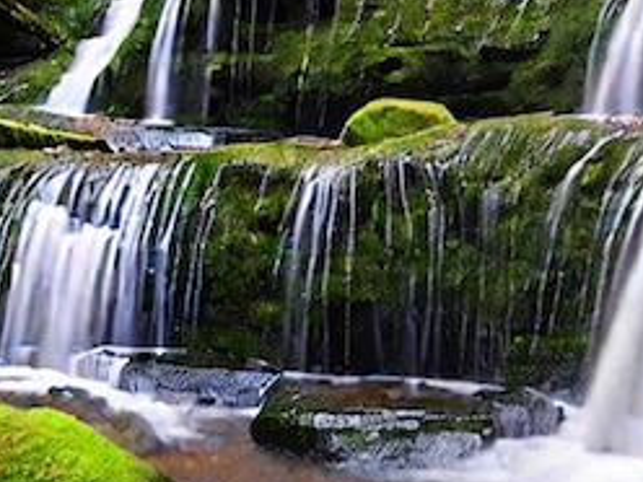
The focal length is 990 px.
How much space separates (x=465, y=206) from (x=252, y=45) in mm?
5638

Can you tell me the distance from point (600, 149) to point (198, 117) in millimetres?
6246

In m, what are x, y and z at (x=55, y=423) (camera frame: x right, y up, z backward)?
(-1.06, -0.72, -4.04)

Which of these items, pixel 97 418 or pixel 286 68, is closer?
pixel 97 418

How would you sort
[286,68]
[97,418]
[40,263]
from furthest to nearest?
[286,68] → [40,263] → [97,418]

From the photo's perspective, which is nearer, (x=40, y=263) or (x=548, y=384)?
(x=548, y=384)

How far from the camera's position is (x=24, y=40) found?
1235 centimetres

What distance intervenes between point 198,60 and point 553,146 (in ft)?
20.1

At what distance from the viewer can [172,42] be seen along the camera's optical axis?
11.5 m

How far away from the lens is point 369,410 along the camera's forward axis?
5105mm

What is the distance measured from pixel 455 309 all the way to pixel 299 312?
3.28 feet

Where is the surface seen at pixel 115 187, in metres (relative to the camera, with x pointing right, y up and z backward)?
(-1.48, 0.39, -7.08)

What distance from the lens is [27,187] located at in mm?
7289

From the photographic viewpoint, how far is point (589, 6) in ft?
31.8

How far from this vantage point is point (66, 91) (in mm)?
11746

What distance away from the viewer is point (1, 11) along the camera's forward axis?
12.1 meters

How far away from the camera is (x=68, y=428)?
403cm

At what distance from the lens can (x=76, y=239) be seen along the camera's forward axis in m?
6.98

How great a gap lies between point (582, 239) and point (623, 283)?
0.37 meters

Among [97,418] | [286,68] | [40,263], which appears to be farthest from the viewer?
[286,68]

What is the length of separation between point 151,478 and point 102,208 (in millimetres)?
3300

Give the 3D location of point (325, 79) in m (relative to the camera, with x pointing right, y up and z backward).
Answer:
(0.04, 1.79, -10.77)
